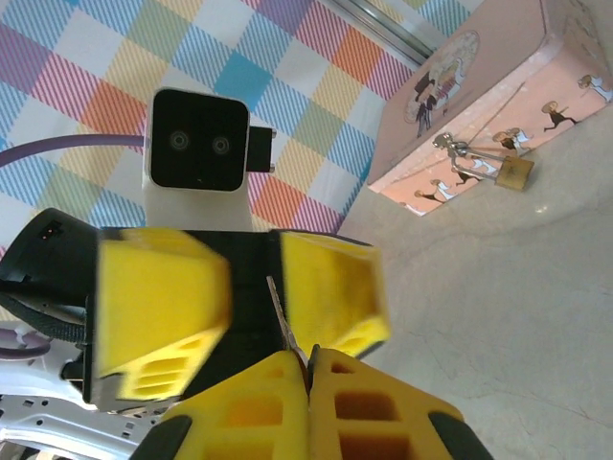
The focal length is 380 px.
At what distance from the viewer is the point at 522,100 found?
332mm

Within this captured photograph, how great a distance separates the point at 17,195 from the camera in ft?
2.210

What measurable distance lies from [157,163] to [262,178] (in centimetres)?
61.4

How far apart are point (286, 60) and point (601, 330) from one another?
69.5 centimetres

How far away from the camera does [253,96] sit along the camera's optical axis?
750 millimetres

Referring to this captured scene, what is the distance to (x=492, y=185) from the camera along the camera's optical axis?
0.403 meters

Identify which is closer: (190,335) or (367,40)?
(190,335)

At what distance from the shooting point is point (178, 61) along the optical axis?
71.0cm

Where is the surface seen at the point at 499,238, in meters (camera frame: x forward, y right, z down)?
(0.359, 0.189, 0.007)

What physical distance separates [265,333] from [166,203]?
0.076m

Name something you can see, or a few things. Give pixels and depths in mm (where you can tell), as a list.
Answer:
- pink tin [478,91]: 350 mm
- key [282,317]
- brass padlock [511,174]: 357 mm

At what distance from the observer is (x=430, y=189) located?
450mm

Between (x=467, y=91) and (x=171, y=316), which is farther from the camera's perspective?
(x=467, y=91)

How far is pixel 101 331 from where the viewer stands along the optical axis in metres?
0.095

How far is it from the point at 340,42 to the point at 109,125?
19.14 inches

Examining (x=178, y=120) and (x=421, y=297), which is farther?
(x=421, y=297)

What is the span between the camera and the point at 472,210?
1.358 ft

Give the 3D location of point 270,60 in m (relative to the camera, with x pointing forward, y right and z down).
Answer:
(0.749, -0.063, -0.341)
